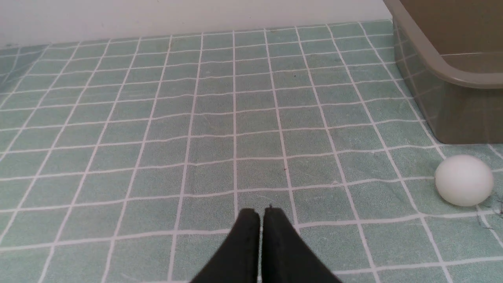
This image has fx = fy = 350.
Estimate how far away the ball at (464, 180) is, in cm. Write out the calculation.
Actual size ≈ 4.0 cm
Edge pixels: (464, 154), (464, 206)
Apparent size = 206 - 154 = 52 px
Distance = focal length · actual size / apparent size = 350 · 4.0 / 52 = 26.9 cm
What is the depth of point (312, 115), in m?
0.38
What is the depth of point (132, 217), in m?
0.29
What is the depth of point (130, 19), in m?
0.54
